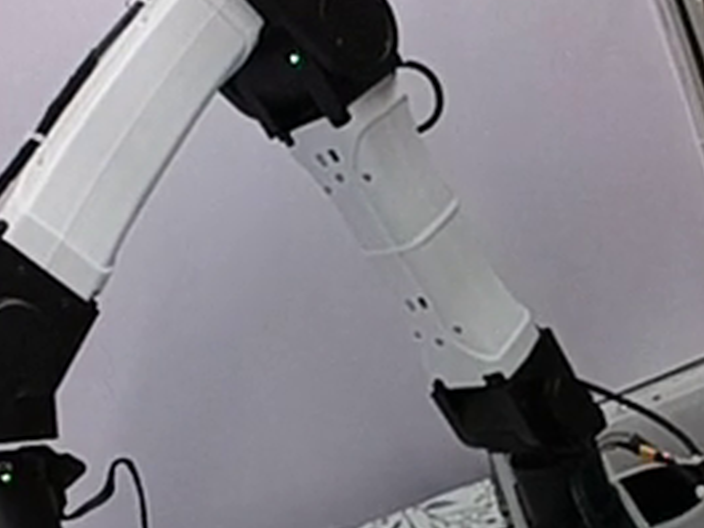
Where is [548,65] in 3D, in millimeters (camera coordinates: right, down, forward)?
(168, -176, 772)

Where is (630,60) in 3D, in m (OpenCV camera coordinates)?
(0.243, -0.185, 0.769)

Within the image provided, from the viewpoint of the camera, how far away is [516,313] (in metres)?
0.547

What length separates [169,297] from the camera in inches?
31.86

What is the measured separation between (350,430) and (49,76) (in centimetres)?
42.6

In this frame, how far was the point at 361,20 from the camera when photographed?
47.8cm

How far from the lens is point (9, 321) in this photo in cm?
33.8

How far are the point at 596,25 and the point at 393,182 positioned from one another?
362 mm

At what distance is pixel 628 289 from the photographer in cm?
79.9

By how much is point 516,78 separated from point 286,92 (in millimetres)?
338

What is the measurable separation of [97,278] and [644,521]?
407mm

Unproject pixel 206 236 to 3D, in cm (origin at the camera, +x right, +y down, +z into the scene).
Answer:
(-12.9, -2.6, 80.1)

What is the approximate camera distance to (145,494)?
2.739 feet

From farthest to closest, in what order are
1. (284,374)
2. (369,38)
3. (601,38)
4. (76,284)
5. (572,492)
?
(284,374) → (601,38) → (572,492) → (369,38) → (76,284)

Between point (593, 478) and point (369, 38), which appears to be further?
point (593, 478)

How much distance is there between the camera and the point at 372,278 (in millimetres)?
803

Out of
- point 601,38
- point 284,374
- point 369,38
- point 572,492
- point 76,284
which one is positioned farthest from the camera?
point 284,374

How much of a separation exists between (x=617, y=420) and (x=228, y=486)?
363 millimetres

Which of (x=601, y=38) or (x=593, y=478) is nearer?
(x=593, y=478)

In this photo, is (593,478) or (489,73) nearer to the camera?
(593,478)

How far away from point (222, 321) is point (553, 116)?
344 millimetres

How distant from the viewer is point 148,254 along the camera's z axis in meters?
0.803

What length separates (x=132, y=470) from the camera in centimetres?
82.9
